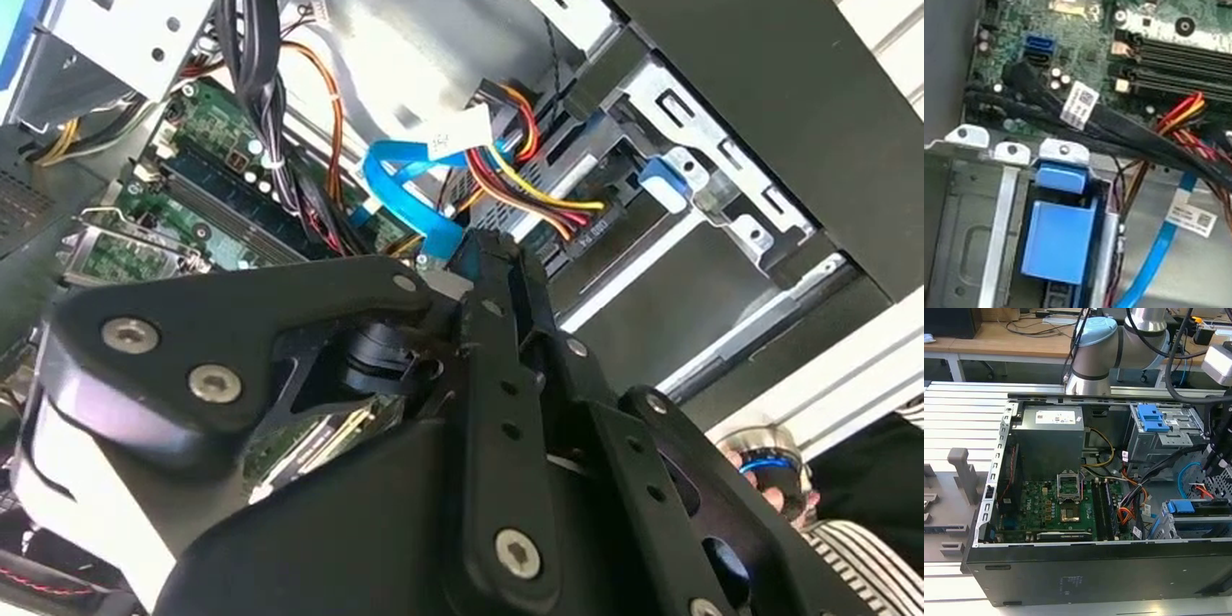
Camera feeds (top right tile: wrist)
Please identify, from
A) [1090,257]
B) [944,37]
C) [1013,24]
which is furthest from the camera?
[1013,24]

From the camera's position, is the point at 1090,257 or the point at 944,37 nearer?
the point at 1090,257

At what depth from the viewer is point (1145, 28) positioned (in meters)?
0.348

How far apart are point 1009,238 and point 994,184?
150mm

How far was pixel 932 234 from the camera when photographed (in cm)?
33.9

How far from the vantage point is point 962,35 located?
315 mm

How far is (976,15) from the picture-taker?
338 millimetres

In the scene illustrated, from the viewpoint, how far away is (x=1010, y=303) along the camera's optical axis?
0.673ft

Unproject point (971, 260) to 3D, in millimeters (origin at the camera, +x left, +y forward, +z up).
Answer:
(65, 358, -66)

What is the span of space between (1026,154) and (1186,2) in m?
0.190

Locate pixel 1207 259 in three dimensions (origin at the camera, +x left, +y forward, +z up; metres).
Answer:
(-0.080, 0.351, -0.065)

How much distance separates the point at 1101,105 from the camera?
10.64 inches

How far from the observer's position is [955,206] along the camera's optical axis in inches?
14.17

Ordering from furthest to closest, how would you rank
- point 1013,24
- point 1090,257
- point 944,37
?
point 1013,24
point 944,37
point 1090,257

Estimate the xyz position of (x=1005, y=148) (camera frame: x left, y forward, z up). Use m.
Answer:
(0.025, 0.203, 0.002)

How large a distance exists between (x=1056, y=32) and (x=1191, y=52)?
8.1cm

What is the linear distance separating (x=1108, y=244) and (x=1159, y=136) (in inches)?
2.89

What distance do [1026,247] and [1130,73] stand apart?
0.161 m

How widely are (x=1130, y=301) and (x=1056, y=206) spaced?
0.103 m

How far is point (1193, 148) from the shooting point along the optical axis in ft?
0.955

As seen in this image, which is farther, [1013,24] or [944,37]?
[1013,24]

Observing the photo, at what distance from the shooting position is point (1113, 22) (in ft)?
1.144
